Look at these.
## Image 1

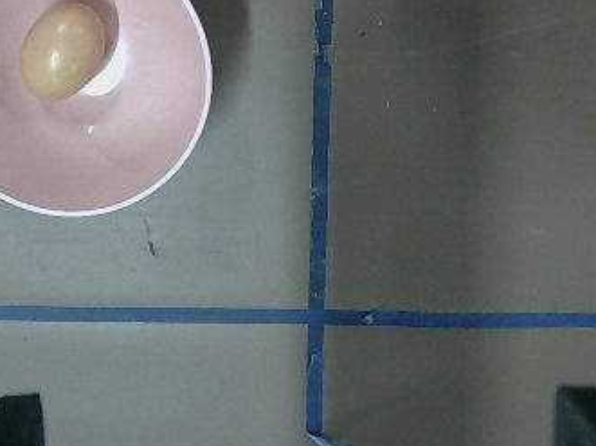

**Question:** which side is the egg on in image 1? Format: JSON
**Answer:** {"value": "left"}

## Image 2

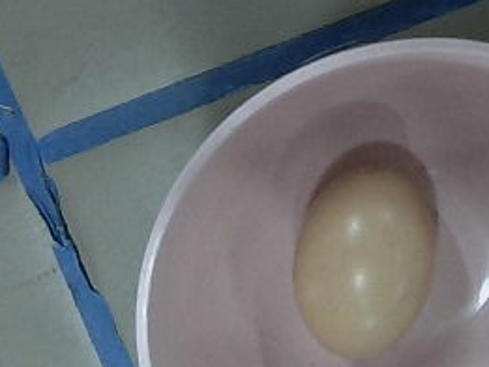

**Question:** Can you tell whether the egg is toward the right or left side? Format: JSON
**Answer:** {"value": "right"}

